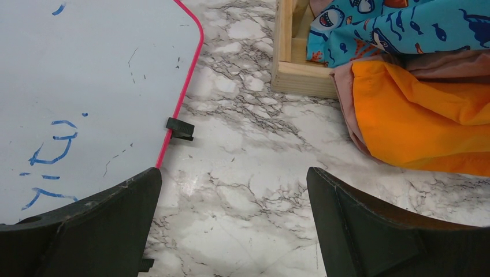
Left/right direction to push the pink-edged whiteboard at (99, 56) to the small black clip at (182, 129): right.
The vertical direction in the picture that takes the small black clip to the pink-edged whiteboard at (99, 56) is up.
